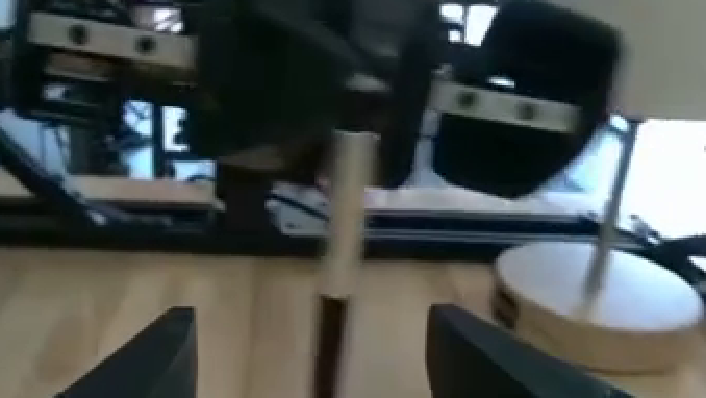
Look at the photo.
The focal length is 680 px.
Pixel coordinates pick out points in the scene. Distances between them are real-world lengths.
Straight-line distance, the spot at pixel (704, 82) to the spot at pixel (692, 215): 304.7 cm.
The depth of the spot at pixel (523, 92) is 22.8 cm.
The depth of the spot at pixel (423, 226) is 64.0 cm.
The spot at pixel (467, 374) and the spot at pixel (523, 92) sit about 15.3 cm from each other.
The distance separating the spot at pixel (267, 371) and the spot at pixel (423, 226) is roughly 25.5 cm.
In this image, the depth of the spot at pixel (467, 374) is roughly 9.2 cm.
